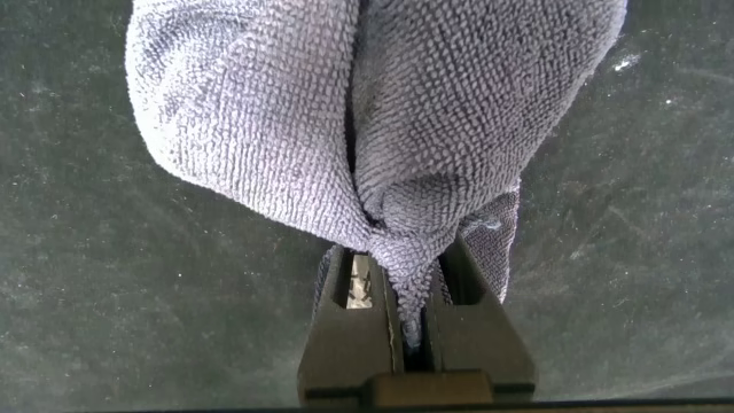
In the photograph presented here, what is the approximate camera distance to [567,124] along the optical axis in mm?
137

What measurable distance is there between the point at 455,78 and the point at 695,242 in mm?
190

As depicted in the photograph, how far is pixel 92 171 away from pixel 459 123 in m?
0.121

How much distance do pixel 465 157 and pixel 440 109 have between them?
0.011 m

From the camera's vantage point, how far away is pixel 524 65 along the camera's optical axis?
71 millimetres

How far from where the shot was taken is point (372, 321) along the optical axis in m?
0.087

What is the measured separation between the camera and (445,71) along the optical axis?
0.231 feet

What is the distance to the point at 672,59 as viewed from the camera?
12.9 cm

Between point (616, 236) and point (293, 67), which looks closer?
point (293, 67)

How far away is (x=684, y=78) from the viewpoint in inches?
5.25

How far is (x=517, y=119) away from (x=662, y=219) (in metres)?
0.145

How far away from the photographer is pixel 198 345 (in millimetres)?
175

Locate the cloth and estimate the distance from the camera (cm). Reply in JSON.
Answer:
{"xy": [343, 103], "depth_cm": 7.8}

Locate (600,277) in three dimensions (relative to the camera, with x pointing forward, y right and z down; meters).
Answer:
(0.186, 0.122, 0.036)

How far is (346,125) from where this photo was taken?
0.082 m

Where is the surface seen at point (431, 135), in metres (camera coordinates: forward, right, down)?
(0.075, 0.015, -0.014)

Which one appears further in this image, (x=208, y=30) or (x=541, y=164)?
(x=541, y=164)

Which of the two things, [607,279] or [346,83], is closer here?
[346,83]
